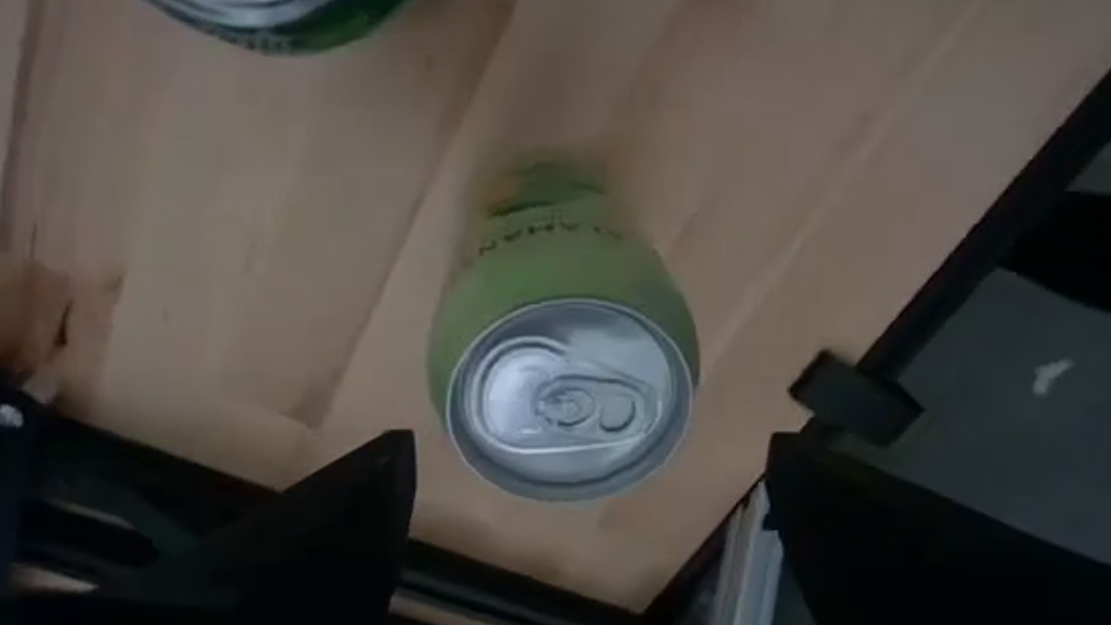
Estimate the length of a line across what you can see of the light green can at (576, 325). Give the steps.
Physical size: about 5.9 cm
Endpoints: (438, 408), (667, 272)
Size in pixels = sqrt((667 - 438)^2 + (408 - 272)^2) = 266 px
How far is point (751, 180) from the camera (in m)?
0.244
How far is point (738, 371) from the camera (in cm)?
28.5
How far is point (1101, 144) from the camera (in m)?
0.238
